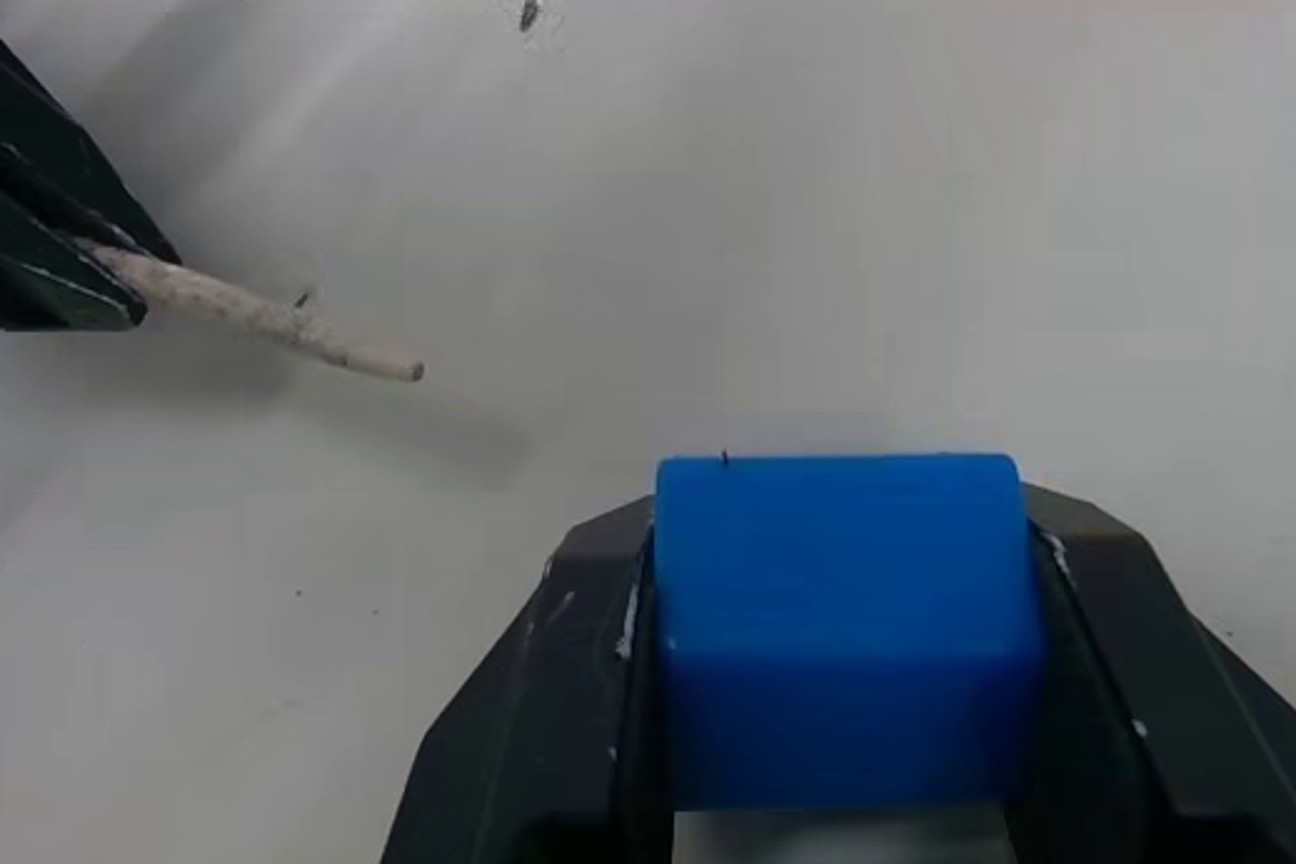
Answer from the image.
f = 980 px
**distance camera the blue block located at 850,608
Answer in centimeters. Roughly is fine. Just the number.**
7

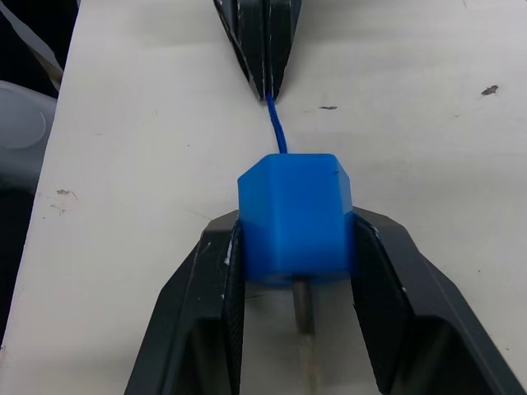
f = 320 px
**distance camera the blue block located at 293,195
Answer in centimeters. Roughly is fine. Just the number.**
8

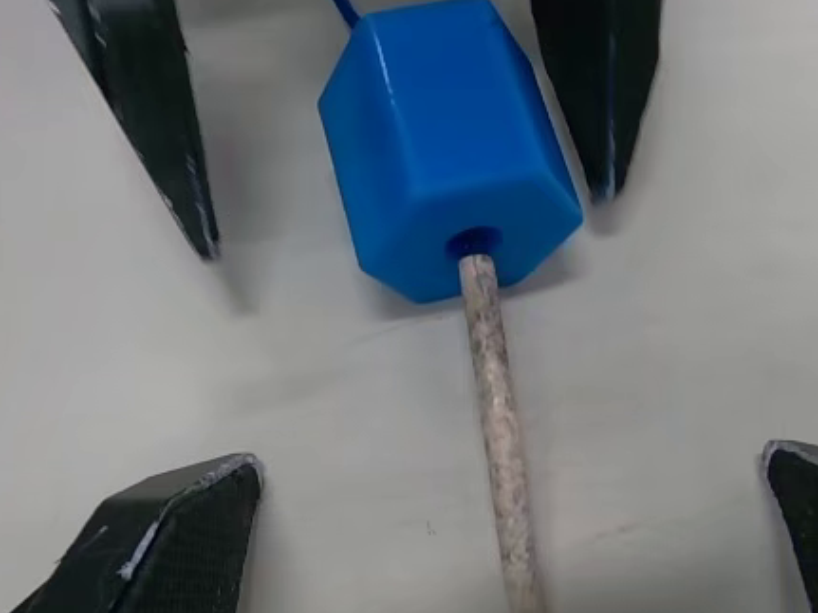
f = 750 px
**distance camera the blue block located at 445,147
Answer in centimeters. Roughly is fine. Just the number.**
9

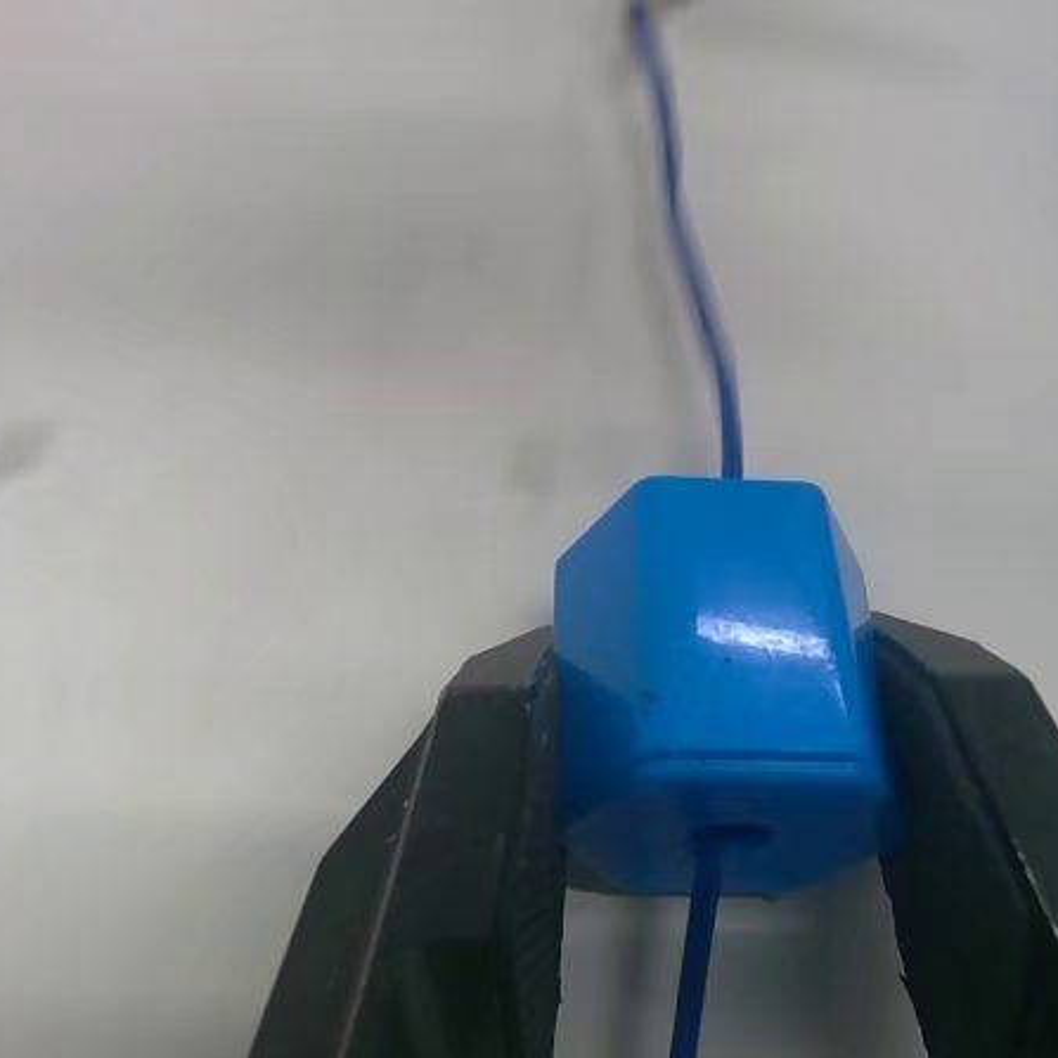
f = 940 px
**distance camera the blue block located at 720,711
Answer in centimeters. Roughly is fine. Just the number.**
8

